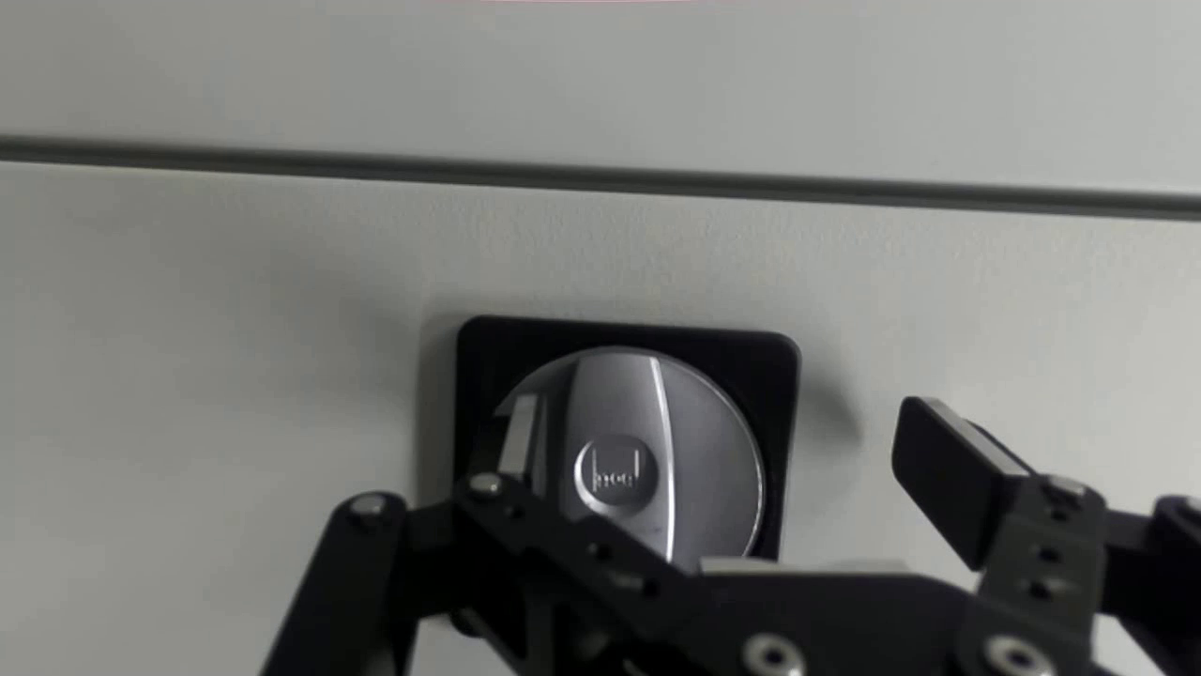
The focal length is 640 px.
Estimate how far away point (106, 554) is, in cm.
17.9
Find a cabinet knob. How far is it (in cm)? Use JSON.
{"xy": [646, 452], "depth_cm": 15.5}
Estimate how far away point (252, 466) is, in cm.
17.4
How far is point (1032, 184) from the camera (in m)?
0.161
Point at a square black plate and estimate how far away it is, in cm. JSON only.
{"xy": [769, 361], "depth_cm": 16.0}
